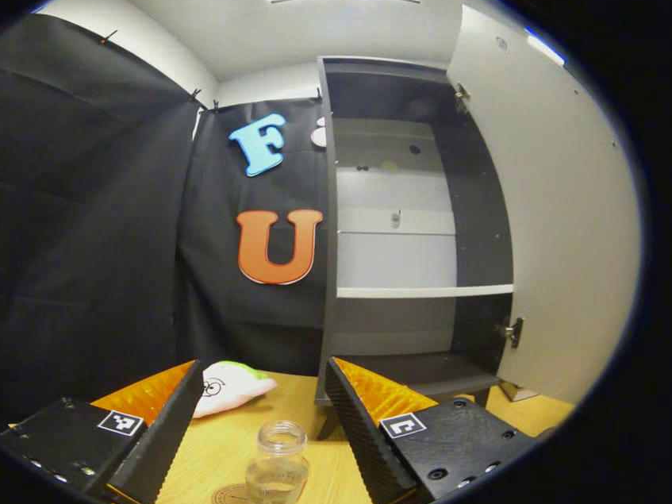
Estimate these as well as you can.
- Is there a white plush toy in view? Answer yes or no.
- Yes.
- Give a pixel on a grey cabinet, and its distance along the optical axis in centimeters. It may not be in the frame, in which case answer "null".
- (403, 232), 69.2 cm
